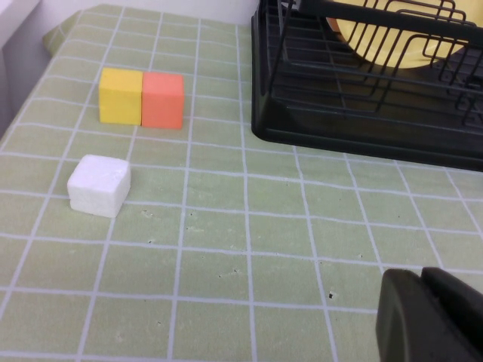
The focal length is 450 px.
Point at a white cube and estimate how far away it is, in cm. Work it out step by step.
Pixel: (99, 185)
Opposite edges: (68, 179), (128, 191)
Span in pixels = sqrt((128 - 68)^2 + (191 - 179)^2) = 61 px
Actual span ≈ 4.3 cm
Depth = focal length * actual span / span in pixels = 450 * 4.3 / 61 = 31.7 cm
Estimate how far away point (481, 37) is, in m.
0.358
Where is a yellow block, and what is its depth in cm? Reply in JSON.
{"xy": [121, 95], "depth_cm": 39.9}
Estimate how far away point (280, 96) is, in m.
0.445
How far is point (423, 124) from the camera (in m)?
0.425
